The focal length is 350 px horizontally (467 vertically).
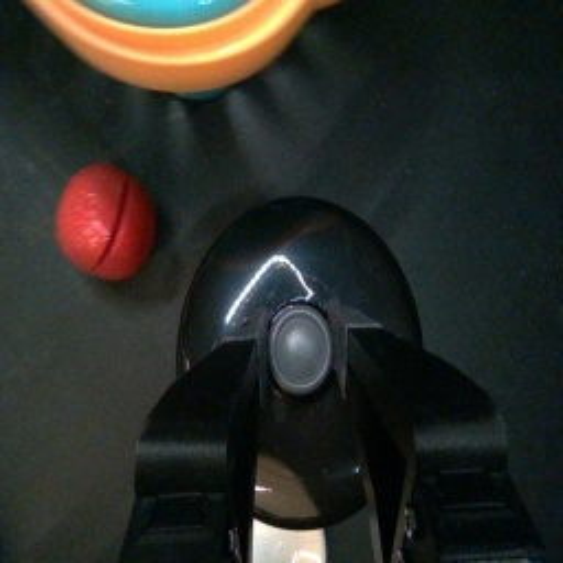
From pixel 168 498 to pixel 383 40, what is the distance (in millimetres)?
270

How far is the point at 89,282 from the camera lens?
22.5 cm

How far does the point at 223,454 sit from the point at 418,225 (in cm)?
22.0

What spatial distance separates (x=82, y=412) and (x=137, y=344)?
1.85 inches

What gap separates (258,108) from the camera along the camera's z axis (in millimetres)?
244

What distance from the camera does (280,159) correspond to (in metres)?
0.243

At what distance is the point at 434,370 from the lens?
0.087 m

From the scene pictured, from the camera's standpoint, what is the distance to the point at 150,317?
0.746 feet

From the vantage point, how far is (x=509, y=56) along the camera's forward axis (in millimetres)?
266

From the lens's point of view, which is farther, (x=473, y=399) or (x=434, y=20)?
(x=434, y=20)

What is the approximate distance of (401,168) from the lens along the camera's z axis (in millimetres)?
252

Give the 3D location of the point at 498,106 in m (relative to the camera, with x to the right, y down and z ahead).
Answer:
(0.166, -0.101, 0.262)

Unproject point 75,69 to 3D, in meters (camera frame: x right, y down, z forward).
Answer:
(-0.140, -0.109, 0.232)

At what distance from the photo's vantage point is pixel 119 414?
0.222m

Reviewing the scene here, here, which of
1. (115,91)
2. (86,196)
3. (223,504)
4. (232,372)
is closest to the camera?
(223,504)

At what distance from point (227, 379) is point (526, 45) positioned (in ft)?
1.032

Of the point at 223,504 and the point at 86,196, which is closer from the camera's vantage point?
the point at 223,504

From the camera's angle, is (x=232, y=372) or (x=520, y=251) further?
(x=520, y=251)

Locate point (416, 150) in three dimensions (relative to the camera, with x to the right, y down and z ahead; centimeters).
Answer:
(10.0, -7.3, 25.4)

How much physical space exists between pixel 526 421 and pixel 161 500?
27.7 cm

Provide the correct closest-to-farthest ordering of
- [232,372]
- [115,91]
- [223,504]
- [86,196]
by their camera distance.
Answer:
[223,504], [232,372], [86,196], [115,91]

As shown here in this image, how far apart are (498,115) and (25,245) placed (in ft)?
1.129

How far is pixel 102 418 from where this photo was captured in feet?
0.725
